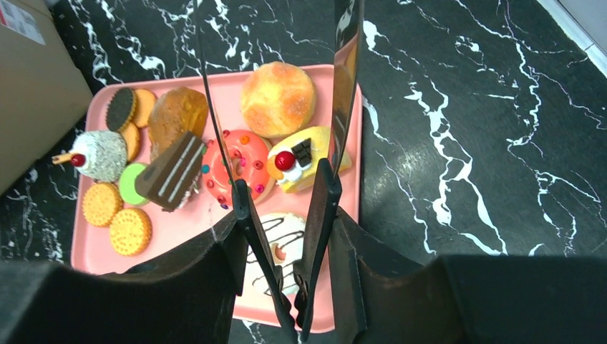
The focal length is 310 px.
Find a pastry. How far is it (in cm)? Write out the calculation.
Pixel: (279, 89)
Edges: (240, 99), (316, 99)
Apparent size = 316 - 240 = 76 px
Physical size ≈ 6.4 cm
Distance from the camera = focal length · physical size / apparent size = 310 · 6.4 / 76 = 26.1 cm
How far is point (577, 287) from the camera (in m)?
0.034
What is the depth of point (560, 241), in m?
0.212
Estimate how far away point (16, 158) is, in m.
0.347
